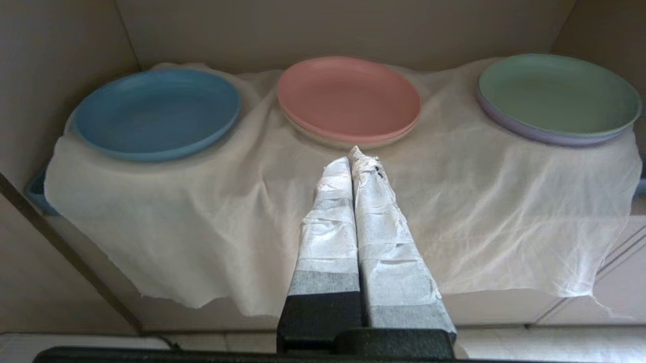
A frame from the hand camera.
### Compute the depth of the blue plate at (157, 112) in camera coordinates.
It's 17.3 in away.

### Compute the depth of the green plate at (557, 94) in camera coordinates.
It's 18.7 in away.

### Compute the depth of the point at (533, 47) in camera coordinates.
It's 23.7 in away.

### Compute the depth of the point at (491, 265) in camera coordinates.
It's 18.6 in away.

